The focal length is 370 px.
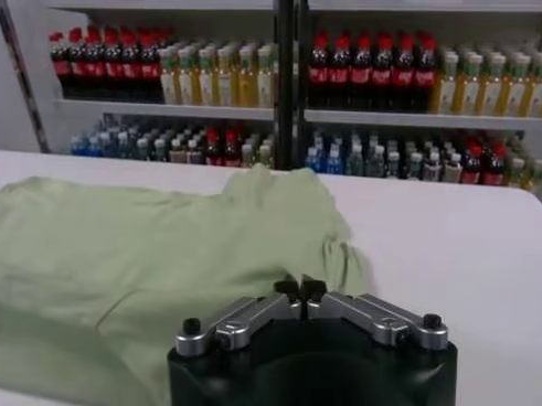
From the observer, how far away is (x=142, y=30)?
152.2 cm

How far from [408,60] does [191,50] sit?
0.773 metres

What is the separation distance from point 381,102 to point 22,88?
1319mm

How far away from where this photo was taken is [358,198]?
22.16 inches

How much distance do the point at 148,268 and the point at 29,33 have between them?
156.0 centimetres

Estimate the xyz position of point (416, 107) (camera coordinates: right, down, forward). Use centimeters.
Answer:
(51.4, -33.6, 126.2)

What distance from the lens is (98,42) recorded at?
139.6 centimetres

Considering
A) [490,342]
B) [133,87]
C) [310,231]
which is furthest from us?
[133,87]

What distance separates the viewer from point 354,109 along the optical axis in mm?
1285

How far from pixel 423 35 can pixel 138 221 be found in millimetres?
1213

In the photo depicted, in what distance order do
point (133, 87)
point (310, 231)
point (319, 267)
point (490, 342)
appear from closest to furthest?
1. point (490, 342)
2. point (319, 267)
3. point (310, 231)
4. point (133, 87)

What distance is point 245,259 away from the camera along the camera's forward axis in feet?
1.402

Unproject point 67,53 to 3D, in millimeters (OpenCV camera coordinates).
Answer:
(-762, -562, 1417)

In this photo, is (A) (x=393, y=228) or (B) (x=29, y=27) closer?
(A) (x=393, y=228)

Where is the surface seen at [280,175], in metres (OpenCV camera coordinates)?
(0.018, -0.046, 0.629)

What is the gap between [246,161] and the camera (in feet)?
4.762

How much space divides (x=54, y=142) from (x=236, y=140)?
789mm

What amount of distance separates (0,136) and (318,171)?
2.180 metres

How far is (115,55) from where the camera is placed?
54.58 inches

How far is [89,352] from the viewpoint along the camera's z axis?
1.043ft

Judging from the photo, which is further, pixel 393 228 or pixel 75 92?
pixel 75 92

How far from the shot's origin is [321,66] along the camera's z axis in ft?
4.121

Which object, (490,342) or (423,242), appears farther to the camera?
(423,242)
